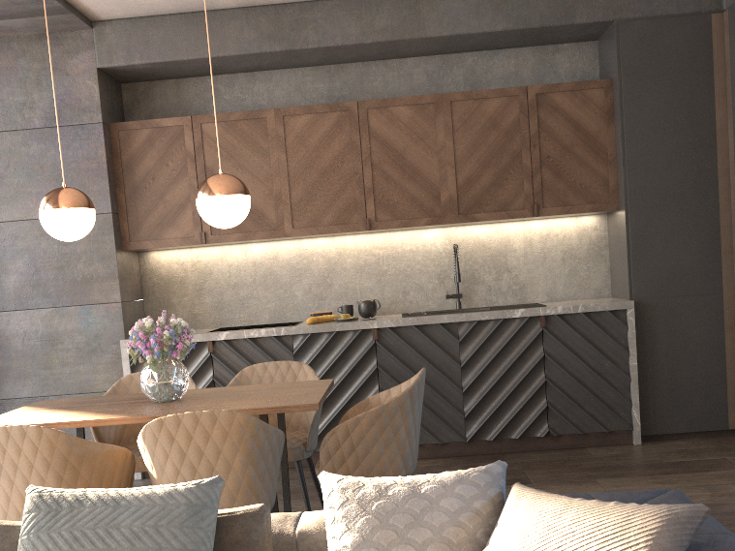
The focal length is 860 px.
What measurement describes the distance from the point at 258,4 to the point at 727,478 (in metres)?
4.08

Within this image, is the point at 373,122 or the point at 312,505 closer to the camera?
the point at 312,505

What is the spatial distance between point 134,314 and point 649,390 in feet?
11.7

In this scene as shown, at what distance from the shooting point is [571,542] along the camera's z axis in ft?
6.12

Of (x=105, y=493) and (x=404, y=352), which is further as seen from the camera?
(x=404, y=352)

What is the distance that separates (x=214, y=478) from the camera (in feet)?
7.14

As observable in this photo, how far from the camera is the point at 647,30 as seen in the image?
562cm

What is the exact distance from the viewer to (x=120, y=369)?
19.0 ft

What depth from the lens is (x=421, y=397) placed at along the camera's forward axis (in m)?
3.63

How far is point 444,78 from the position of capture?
6183 mm

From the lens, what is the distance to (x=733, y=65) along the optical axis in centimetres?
548

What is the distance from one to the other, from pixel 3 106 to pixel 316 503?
339cm

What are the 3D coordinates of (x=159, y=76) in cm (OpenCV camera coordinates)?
(-147, -139, 617)

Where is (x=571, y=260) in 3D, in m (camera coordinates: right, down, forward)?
(1.46, -0.11, 6.15)

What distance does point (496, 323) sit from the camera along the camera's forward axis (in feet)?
18.4

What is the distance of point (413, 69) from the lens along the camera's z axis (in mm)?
6191

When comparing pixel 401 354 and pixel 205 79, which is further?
pixel 205 79

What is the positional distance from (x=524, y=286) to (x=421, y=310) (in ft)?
2.48

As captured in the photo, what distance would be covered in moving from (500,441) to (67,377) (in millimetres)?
2970

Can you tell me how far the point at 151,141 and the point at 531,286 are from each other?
2.83 m

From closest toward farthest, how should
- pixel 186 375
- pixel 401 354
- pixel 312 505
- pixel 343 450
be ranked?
pixel 343 450 < pixel 186 375 < pixel 312 505 < pixel 401 354

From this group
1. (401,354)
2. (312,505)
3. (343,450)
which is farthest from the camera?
(401,354)

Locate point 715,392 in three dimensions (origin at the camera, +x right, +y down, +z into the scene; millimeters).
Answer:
(2304, 776, 5617)
